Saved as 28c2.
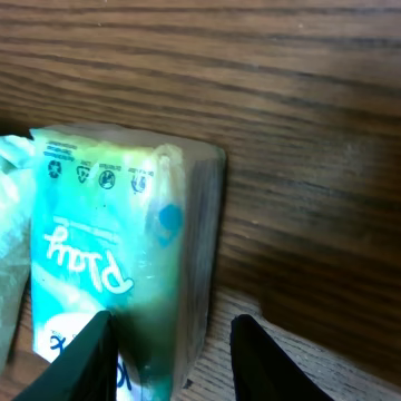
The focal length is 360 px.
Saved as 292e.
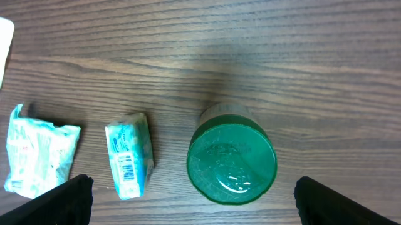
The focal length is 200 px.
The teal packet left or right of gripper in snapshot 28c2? Left.
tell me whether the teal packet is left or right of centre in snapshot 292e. Left.
